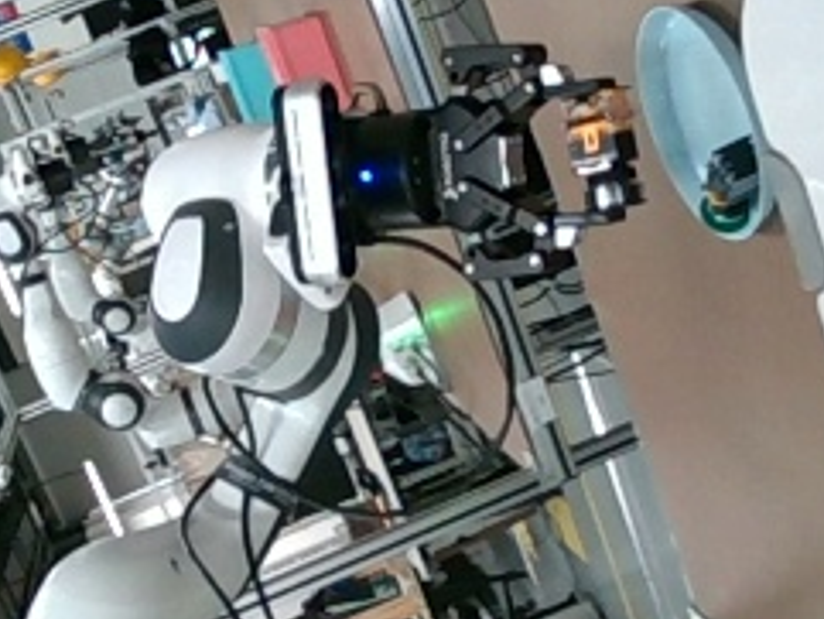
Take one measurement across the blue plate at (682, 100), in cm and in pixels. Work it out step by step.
True size ≈ 17.7 cm
Opposite edges: (671, 7), (734, 238)
Apparent size = √((734 − 671)² + (238 − 7)²) = 239 px
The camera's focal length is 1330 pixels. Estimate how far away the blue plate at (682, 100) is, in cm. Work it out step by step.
Depth = focal length × true size / apparent size = 1330 × 17.7 / 239 = 98.5 cm
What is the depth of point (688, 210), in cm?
112.9
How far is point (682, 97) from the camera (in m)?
1.033
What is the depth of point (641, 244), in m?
1.285
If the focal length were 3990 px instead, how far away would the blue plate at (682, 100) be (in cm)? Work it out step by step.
Depth = focal length × true size / apparent size = 3990 × 17.7 / 239 = 295.5 cm
